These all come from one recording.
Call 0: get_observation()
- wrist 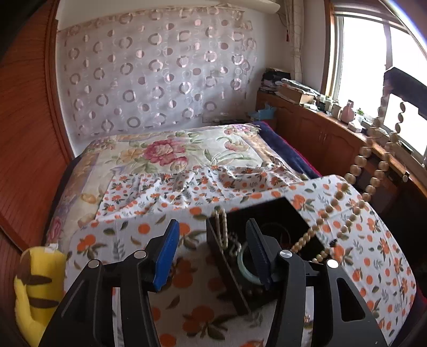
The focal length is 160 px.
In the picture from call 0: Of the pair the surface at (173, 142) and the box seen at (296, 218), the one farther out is the surface at (173, 142).
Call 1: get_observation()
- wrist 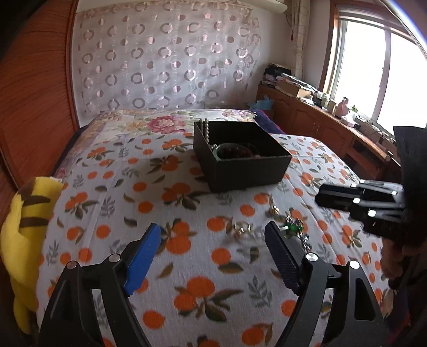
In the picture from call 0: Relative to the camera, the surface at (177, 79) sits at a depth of 155 centimetres.
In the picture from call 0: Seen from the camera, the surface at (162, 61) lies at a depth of 135 centimetres.
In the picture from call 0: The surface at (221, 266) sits 18 centimetres from the camera.
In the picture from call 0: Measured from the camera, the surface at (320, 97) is 135 centimetres away.
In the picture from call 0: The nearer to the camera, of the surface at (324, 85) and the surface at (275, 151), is the surface at (275, 151).
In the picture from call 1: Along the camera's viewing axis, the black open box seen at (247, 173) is 23 centimetres out.
